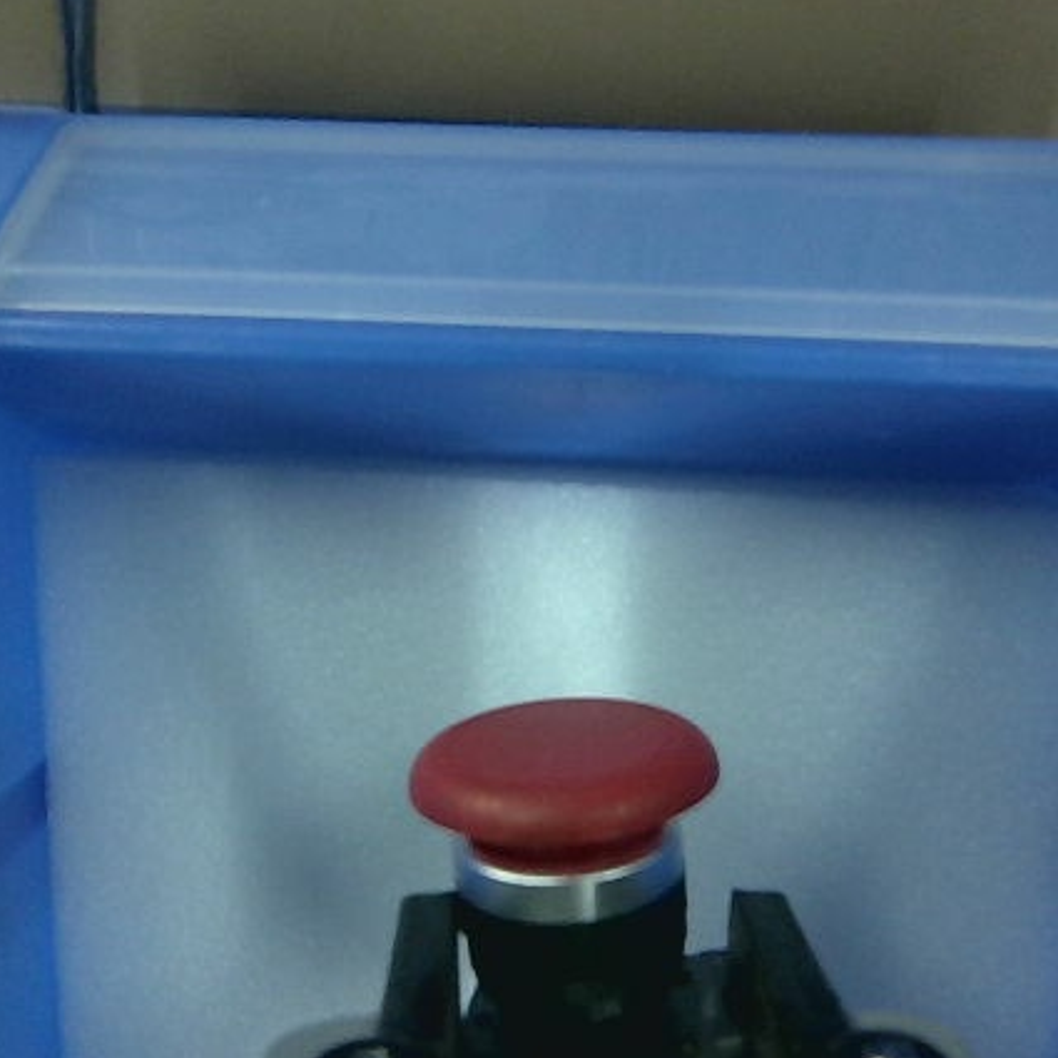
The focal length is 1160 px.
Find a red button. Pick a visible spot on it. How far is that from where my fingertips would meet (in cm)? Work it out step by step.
Where the fingertips would meet: at (594, 967), depth ~ 16.0 cm
Red button: at (571, 785), depth ~ 14.1 cm
Ahead = object depth - fingertip depth = 14.1 - 16.0 = -1.9 cm
Right of the fingertips ~ -0.4 cm
Down from the fingertips ~ -2.9 cm
Total distance = sqrt(ahead**2 + right**2 + down**2) = sqrt((-1.9)**2 + (-0.4)**2 + (-2.9)**2) = 3.5 cm
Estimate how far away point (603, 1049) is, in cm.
14.1
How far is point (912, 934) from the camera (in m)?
0.194
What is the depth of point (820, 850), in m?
0.193
